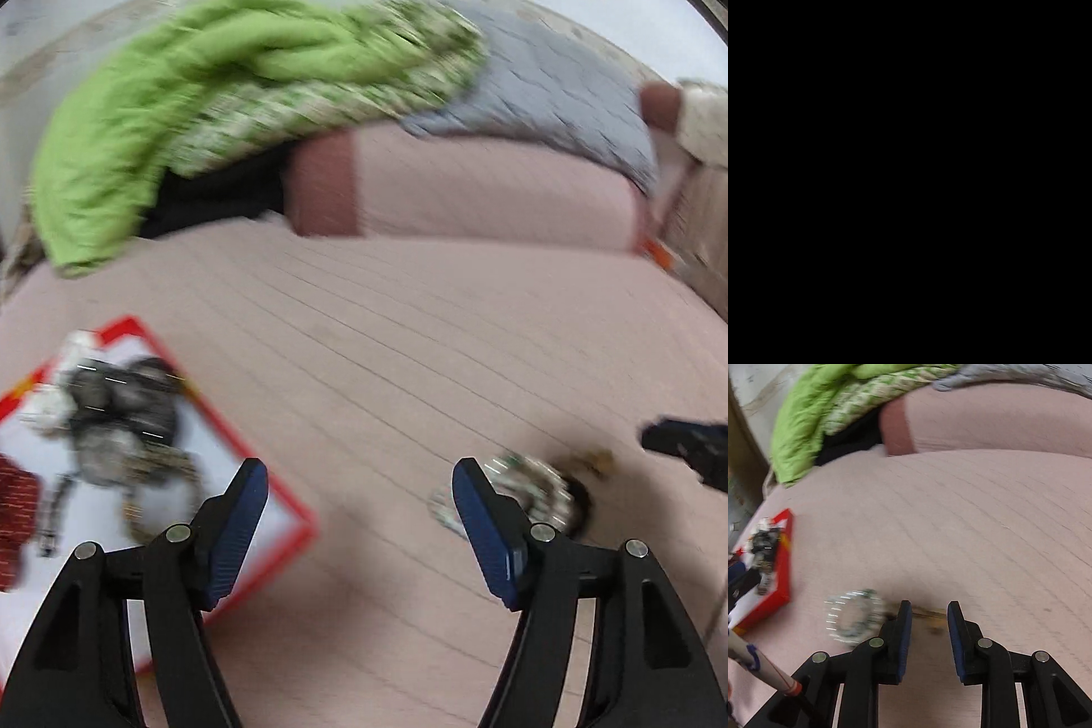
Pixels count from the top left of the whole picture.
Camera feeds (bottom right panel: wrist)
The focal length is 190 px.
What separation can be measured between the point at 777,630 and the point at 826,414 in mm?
635

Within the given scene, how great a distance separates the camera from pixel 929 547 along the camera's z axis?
0.751 ft

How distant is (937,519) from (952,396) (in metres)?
0.359

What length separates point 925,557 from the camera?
22.1cm

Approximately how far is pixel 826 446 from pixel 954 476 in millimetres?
479

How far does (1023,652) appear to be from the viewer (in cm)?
12.4

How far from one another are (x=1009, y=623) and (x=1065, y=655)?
6.7cm

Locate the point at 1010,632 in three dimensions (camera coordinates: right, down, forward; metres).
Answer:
(0.088, 0.077, 0.140)

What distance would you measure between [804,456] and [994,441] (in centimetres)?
57.6

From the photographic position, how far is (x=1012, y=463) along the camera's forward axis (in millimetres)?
319

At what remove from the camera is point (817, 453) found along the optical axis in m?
0.550

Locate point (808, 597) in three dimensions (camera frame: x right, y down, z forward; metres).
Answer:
(-0.142, 0.068, 0.228)

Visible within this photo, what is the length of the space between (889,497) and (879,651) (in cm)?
28.5

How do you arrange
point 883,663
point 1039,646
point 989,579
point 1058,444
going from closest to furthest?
point 883,663, point 1039,646, point 989,579, point 1058,444

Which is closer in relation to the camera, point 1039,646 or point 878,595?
point 1039,646

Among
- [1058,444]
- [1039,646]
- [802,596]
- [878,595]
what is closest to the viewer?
[1039,646]

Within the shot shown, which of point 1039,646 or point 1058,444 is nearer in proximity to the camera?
point 1039,646

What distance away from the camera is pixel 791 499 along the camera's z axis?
0.476 m

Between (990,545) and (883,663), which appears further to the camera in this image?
(990,545)

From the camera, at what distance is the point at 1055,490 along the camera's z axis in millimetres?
238

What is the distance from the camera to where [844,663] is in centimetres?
6.8

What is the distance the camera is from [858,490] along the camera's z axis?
38.2cm

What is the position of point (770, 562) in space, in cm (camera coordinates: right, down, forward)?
(-24.8, 2.4, 26.9)
